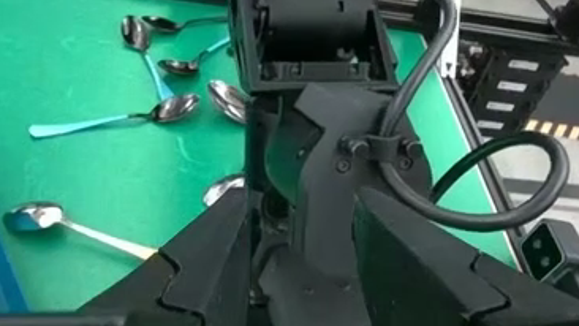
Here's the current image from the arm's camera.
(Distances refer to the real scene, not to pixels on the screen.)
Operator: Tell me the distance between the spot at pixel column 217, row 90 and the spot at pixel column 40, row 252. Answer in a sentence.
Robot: The spot at pixel column 217, row 90 and the spot at pixel column 40, row 252 are 24.4 cm apart.
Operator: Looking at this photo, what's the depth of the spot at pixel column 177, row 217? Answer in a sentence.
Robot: The spot at pixel column 177, row 217 appears at a camera distance of 45.1 cm.
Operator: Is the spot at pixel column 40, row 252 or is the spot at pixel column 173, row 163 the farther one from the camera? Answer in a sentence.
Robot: Of the spot at pixel column 40, row 252 and the spot at pixel column 173, row 163, the camera is farther from the spot at pixel column 173, row 163.
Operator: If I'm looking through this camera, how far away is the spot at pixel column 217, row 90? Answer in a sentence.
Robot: The distance from the camera to the spot at pixel column 217, row 90 is 55.1 cm.
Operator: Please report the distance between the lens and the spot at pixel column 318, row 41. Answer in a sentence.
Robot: The spot at pixel column 318, row 41 sits 25.8 cm from the camera.
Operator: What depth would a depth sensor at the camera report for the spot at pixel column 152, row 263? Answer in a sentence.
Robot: Looking through the camera, the spot at pixel column 152, row 263 is about 7.2 cm away.
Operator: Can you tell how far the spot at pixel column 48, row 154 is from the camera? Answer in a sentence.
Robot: From the lens, the spot at pixel column 48, row 154 is about 47.3 cm away.
